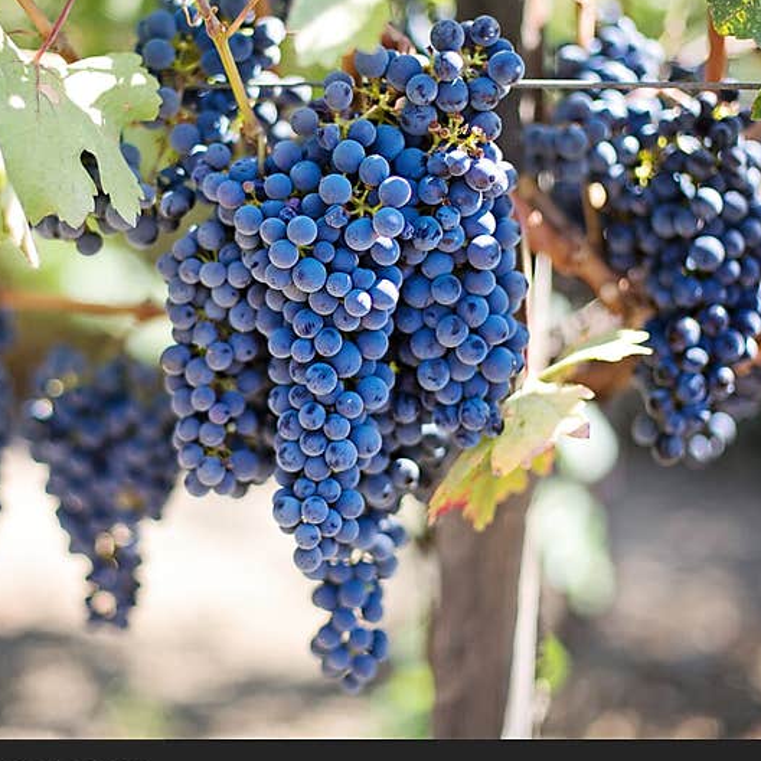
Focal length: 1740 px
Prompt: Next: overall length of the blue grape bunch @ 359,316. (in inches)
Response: Around 10.5 in

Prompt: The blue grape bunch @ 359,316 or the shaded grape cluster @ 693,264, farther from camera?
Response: The shaded grape cluster

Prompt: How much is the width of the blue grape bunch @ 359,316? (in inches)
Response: Around 5.8 in

